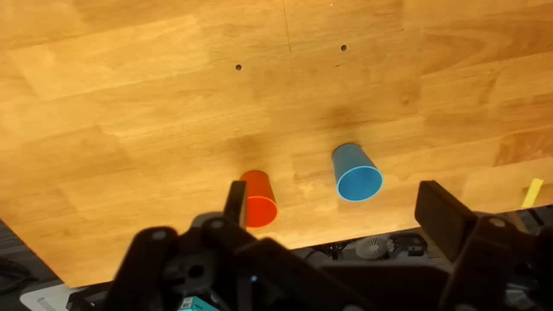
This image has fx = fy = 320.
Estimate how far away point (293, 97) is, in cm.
52.7
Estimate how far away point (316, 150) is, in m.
0.582
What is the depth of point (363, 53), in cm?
49.4
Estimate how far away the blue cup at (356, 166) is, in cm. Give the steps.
Real size: about 10.3 cm
Endpoints: (353, 144), (362, 200)
Size in the image = sqrt((362 - 353)^2 + (200 - 144)^2) = 57 px
Depth = focal length * real size / size in the image = 320 * 10.3 / 57 = 57.8 cm
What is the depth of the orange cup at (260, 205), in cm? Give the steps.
Real size: about 10.3 cm
Endpoints: (255, 171), (263, 226)
Size in the image = sqrt((263 - 255)^2 + (226 - 171)^2) = 56 px
Depth = focal length * real size / size in the image = 320 * 10.3 / 56 = 58.9 cm
